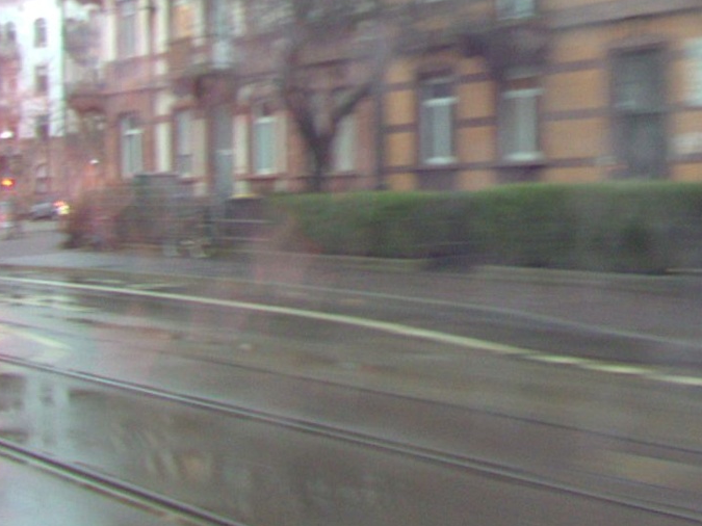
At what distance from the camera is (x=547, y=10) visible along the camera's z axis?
2065 centimetres

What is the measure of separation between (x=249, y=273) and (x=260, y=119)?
13.5 m

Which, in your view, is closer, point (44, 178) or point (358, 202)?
point (358, 202)

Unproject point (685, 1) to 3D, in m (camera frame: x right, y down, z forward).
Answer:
(6.19, -4.70, 18.31)

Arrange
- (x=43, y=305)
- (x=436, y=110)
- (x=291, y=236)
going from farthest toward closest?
(x=436, y=110)
(x=291, y=236)
(x=43, y=305)

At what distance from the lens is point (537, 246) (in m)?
14.6

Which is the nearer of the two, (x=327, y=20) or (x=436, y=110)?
(x=327, y=20)

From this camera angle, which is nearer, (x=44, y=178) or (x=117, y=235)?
(x=117, y=235)

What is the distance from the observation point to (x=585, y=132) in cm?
2041

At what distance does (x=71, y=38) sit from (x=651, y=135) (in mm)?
62513

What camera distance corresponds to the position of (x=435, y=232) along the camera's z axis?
17104 millimetres

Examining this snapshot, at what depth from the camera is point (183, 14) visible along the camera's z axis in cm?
3193

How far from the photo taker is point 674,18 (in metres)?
18.6

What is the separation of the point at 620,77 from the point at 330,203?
6.36 m

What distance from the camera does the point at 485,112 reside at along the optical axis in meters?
22.4

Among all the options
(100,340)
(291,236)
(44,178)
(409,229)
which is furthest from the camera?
(44,178)

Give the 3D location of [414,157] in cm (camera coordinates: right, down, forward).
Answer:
(151, -241, 2422)

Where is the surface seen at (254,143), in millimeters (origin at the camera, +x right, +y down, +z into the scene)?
(-2611, -3251, 29544)

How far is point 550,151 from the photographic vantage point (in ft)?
69.2

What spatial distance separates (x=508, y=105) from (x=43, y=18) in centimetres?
6370

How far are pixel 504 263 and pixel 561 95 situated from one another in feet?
22.5

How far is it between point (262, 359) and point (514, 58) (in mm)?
11983

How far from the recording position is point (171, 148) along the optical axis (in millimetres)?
32640
